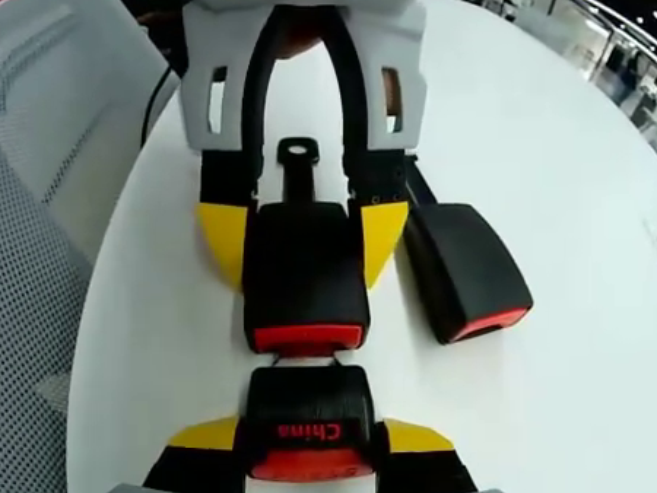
Input: Please compute the straight-line distance between the spot at x=155, y=292 and the spot at x=244, y=218. Report lengths in millimetres. Tell me briefly.
Output: Best guess: 70 mm.
Input: If you measured from the camera, how much farther would the spot at x=400, y=185 be than the spot at x=272, y=66? Report lengths in millimetres. Answer in a sentence.
Output: It's 23 mm farther away.
Input: How far back from the lens is the spot at x=244, y=218? Report lengths in millimetres. Tell me briefly.
Output: 132 mm, roughly.
Input: Distance of the spot at x=400, y=185 relative to the spot at x=307, y=6? Report lengths in millimetres. Answer in a sentence.
Output: That's roughly 89 mm.
Input: Please estimate how far the spot at x=295, y=301 lies from the spot at x=159, y=409. Report lengths in millimetres. Tell me briefly.
Output: Close to 85 mm.
Input: Tell me if the spot at x=295, y=301 is beyond 170 mm from the camera. Reply YES or NO.
Output: NO.
Input: Who is nearer to the camera, the spot at x=307, y=6 or the spot at x=155, y=292? Tell me briefly.
Output: Looks like the spot at x=307, y=6.
Input: How far does the camera sit from the spot at x=159, y=409? Report lengths in millimetres. Tell me briefly.
Output: 116 mm from the camera.
